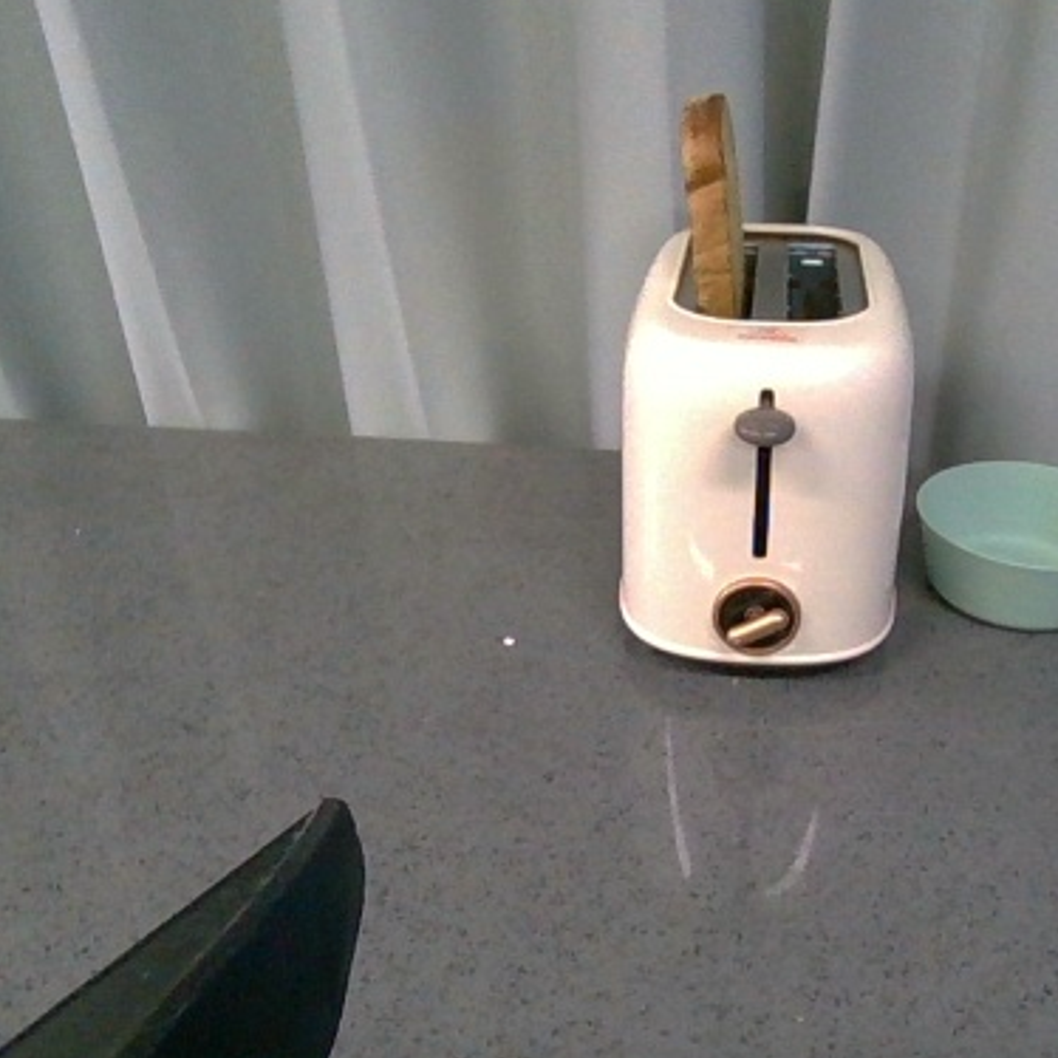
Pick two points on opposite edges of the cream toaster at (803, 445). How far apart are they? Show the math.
True size ≈ 12.4 cm
Edges: (623, 438), (906, 450)
Size in the image = √((906 - 623)² + (450 - 438)²) = 283 px
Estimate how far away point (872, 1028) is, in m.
0.376
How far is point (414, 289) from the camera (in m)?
0.712
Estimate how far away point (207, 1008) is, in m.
0.075
